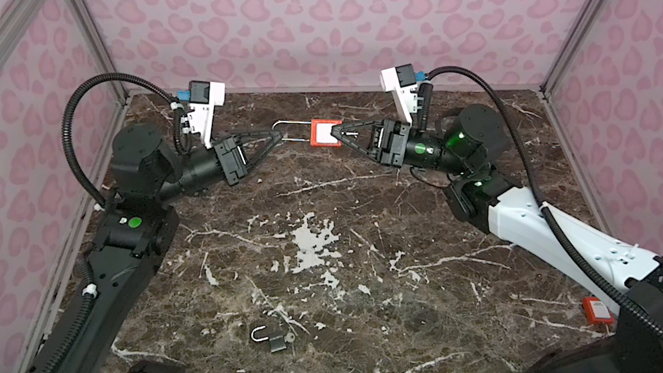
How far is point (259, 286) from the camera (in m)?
0.887
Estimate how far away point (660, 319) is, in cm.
41.8
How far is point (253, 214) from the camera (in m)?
0.992
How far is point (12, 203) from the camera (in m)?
0.845
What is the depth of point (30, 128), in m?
0.902
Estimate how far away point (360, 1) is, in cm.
106.7
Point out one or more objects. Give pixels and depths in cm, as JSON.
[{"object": "small black padlock", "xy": [277, 343], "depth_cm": 81.0}]
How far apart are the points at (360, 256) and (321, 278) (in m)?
0.095
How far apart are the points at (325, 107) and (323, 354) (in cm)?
60.0
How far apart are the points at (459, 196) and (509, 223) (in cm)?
7.2
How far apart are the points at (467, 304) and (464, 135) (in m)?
0.452
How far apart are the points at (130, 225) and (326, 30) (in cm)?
73.3
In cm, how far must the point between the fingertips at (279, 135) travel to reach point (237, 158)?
7.6
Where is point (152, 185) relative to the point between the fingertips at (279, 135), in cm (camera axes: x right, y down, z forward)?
-14.8, 5.9, -10.8
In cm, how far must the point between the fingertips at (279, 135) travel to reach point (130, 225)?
23.3
